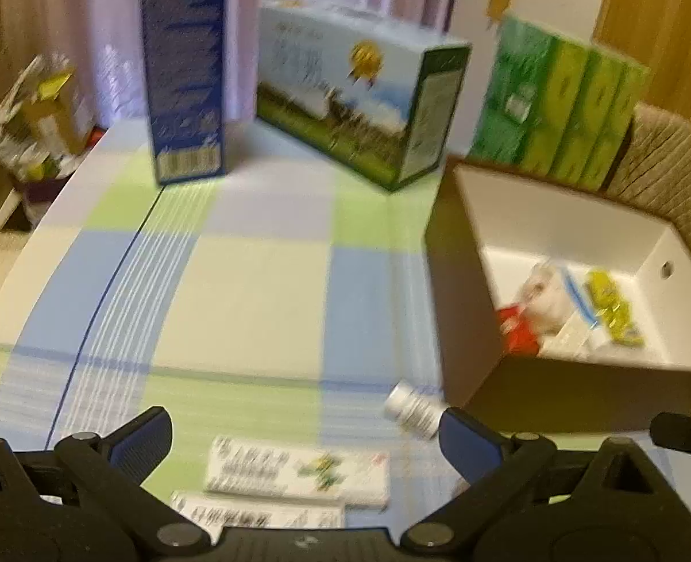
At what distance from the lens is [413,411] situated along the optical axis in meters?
0.325

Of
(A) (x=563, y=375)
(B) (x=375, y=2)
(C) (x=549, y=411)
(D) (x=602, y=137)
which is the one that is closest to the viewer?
(A) (x=563, y=375)

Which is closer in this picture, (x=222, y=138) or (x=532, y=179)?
(x=532, y=179)

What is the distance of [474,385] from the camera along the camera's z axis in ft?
0.963

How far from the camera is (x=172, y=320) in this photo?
37.1 cm

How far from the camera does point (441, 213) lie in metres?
0.432

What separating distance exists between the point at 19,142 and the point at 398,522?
1.143 m

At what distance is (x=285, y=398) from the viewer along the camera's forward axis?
33.8 centimetres

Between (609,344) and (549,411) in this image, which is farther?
(609,344)

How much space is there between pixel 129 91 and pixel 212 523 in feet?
5.155

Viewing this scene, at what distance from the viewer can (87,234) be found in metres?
0.427

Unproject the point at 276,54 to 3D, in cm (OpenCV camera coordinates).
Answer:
(-9.1, -32.5, 54.7)

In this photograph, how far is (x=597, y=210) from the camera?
45.1 cm

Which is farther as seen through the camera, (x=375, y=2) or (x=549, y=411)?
(x=375, y=2)

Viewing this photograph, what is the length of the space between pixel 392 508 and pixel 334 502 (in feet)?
0.173

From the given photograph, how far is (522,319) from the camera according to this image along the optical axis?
40.4 cm

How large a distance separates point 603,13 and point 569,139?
26.7 cm

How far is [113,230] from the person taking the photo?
0.437 metres

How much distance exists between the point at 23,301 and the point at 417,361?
40.1 cm

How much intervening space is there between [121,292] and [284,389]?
0.629 feet

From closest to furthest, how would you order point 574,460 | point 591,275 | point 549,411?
point 574,460
point 549,411
point 591,275

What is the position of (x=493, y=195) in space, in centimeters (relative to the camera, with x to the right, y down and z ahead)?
(16.5, -9.5, 45.1)

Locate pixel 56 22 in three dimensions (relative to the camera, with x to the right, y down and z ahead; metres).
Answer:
(-0.996, -0.959, 1.061)
